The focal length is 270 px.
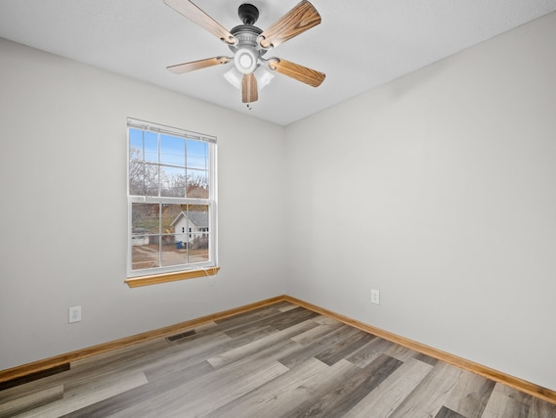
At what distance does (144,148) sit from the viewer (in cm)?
272

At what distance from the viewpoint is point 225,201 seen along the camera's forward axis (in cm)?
321

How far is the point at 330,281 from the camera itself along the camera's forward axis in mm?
3142

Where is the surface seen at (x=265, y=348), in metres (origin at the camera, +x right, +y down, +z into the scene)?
(-0.11, 1.24, 2.39)

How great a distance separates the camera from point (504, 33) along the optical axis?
186 cm

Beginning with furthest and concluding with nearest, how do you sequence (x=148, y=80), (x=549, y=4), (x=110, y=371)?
(x=148, y=80) → (x=110, y=371) → (x=549, y=4)

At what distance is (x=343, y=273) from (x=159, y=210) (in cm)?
208

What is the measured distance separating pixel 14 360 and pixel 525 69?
13.7ft

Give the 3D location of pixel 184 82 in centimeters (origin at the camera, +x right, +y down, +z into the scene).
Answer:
(-90, -122, 263)

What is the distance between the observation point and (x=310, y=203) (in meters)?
3.42

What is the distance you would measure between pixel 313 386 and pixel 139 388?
1.21 meters

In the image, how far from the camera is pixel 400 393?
1766 millimetres

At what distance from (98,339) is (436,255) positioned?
117 inches

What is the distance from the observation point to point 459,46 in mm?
2014

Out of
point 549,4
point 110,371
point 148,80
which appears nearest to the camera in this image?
point 549,4

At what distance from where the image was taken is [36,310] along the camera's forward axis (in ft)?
7.00

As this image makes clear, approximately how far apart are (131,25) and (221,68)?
2.35 ft

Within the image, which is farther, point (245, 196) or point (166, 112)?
point (245, 196)

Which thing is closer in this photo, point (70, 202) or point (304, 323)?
point (70, 202)

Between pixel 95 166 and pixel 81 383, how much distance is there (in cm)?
167

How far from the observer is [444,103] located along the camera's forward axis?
7.13 ft

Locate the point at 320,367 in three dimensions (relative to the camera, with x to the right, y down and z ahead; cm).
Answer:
(33, 124, 209)

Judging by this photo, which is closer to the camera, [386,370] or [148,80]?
[386,370]
